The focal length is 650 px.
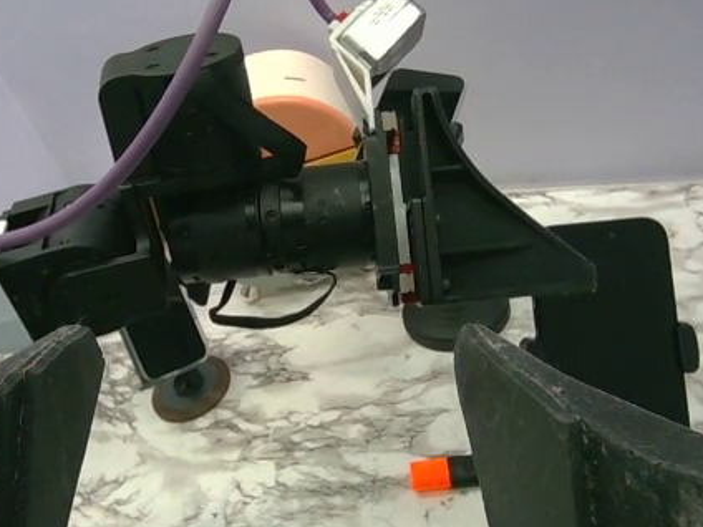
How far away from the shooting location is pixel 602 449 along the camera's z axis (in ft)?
0.266

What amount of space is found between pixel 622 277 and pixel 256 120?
20.2cm

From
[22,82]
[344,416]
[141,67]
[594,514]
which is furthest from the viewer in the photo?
[22,82]

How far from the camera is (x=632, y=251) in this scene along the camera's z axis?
0.345 metres

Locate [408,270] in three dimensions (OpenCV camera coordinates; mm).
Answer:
(25, 3, 300)

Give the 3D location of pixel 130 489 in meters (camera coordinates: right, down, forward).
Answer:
(-0.222, 0.227, 0.636)

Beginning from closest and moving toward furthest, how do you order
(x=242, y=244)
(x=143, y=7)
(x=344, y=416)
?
(x=242, y=244)
(x=344, y=416)
(x=143, y=7)

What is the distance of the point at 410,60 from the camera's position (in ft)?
2.591

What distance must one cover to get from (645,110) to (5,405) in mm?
782

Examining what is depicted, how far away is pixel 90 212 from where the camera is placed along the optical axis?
0.311 metres

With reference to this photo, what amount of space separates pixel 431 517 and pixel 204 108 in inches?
15.68

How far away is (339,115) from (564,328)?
40.0 centimetres

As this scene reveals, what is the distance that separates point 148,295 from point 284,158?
95 millimetres

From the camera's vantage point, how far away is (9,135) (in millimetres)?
1022

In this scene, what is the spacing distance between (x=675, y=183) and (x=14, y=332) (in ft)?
2.399

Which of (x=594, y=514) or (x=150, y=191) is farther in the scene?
(x=150, y=191)

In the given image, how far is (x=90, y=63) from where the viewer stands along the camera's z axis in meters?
0.938

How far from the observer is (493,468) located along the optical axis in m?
0.124

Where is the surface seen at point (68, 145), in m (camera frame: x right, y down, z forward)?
(-0.484, -0.203, 1.072)

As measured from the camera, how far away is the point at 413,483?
552 mm

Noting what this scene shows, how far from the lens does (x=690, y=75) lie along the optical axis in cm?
71.3

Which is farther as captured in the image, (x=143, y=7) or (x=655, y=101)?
(x=143, y=7)

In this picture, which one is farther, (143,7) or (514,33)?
(143,7)
